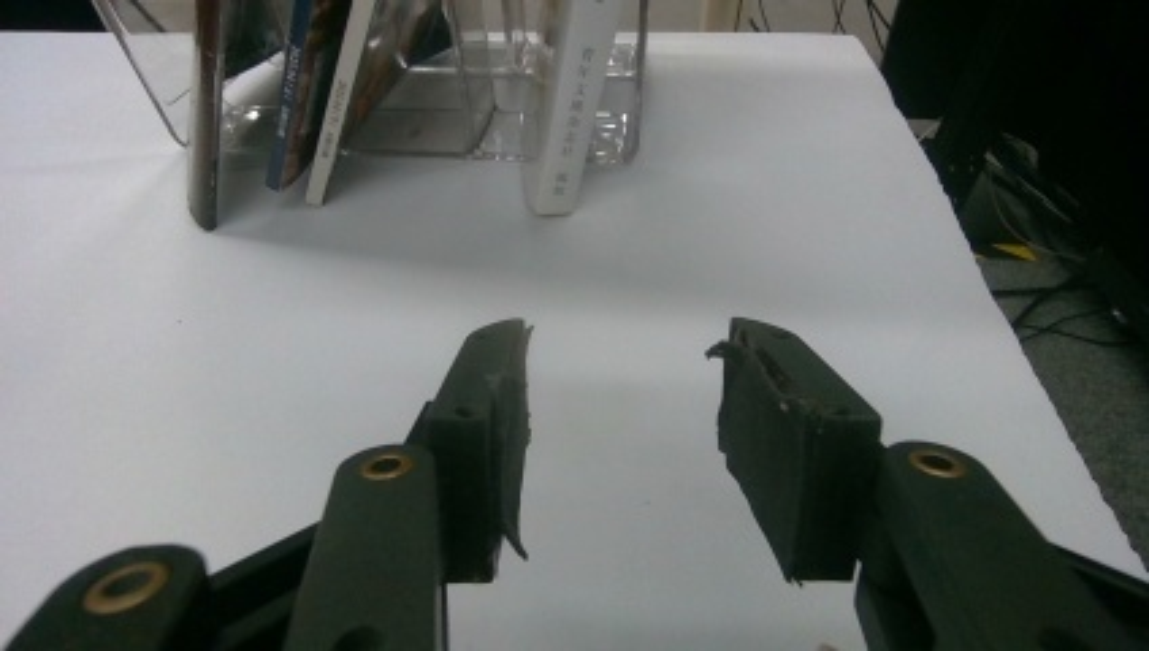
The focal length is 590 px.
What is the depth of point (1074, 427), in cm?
93.2
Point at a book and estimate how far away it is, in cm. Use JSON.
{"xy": [310, 47], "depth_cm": 20.5}
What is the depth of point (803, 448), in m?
0.072
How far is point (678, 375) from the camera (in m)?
0.195
